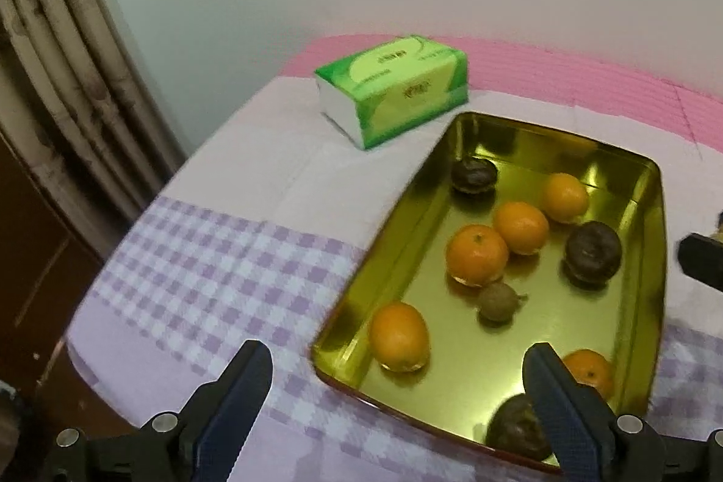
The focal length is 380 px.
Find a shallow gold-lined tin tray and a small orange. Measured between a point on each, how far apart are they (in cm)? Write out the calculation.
Shallow gold-lined tin tray: pixel (473, 371), depth ≈ 21.6 cm
Small orange: pixel (477, 252), depth ≈ 23.1 cm
Offset across the image ≈ 7.2 cm
Depth offset = 23.1 - 21.6 = 1.5 cm
Total distance = sqrt(offset across the image^2 + depth offset^2) = sqrt(7.2^2 + 1.5^2) = 7.4 cm
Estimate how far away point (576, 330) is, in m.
0.221
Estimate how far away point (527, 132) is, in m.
0.282
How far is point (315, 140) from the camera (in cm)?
37.7
